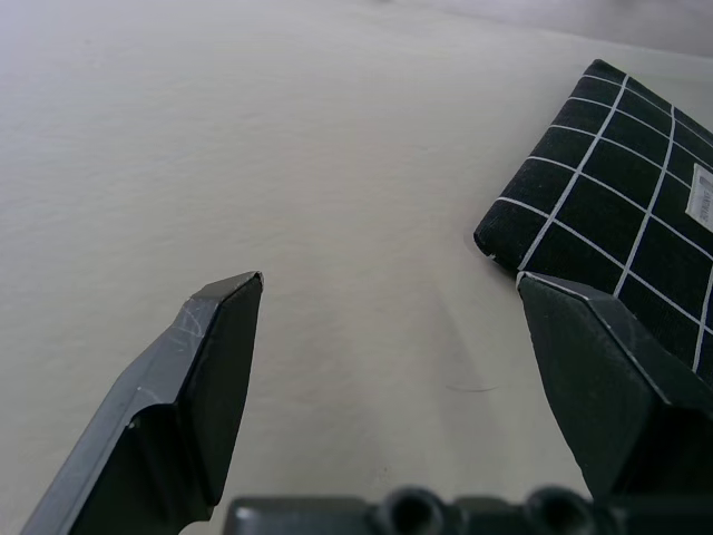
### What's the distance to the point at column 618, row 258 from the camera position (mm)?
180 mm

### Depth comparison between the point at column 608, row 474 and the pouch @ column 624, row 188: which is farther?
the pouch @ column 624, row 188

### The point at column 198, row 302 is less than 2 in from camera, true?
no

